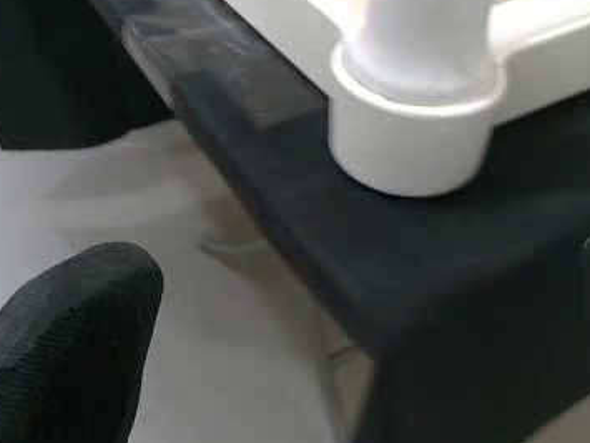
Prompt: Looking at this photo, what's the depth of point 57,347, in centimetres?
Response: About 7.4 centimetres.

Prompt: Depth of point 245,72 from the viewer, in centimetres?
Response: Around 26.6 centimetres.

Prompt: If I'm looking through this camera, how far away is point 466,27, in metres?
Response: Around 0.187 metres.

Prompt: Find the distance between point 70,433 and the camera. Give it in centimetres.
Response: 7.4 centimetres or so.

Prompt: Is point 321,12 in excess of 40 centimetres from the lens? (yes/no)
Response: No.

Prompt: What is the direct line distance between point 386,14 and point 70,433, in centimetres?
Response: My estimate is 15.0 centimetres.

